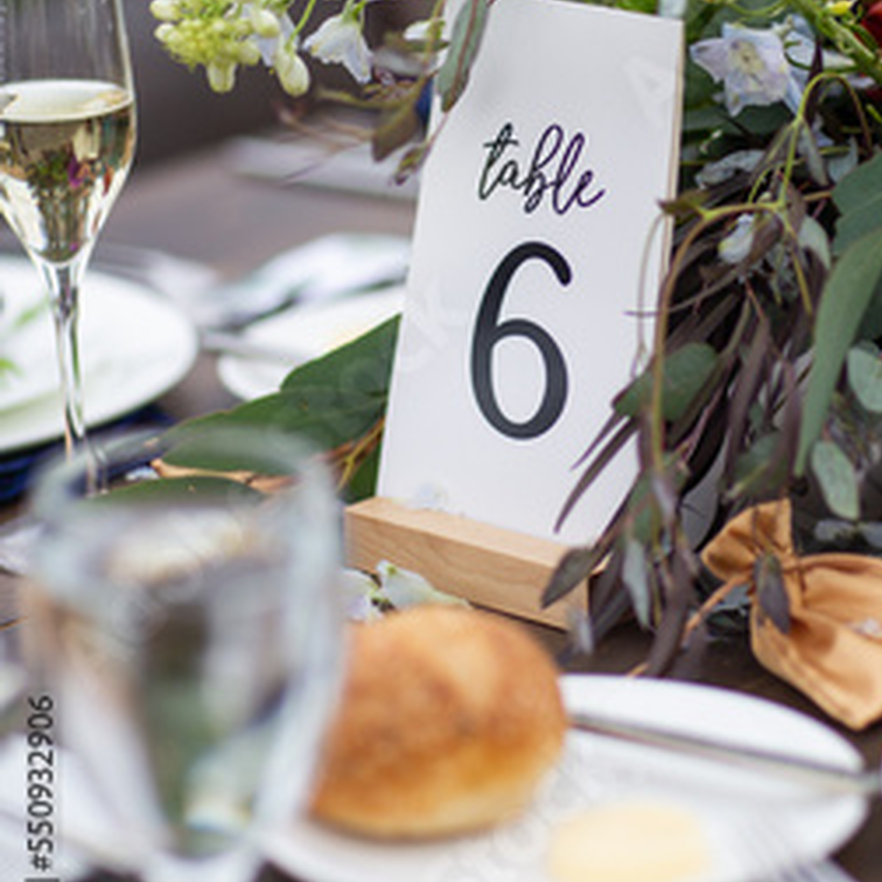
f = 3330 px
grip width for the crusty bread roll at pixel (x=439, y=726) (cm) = 7
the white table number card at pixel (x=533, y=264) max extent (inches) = 7
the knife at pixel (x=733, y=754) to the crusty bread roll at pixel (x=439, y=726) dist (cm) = 8
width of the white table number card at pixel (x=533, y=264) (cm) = 8
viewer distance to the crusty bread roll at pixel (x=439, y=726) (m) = 0.87
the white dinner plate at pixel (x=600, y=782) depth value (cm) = 90
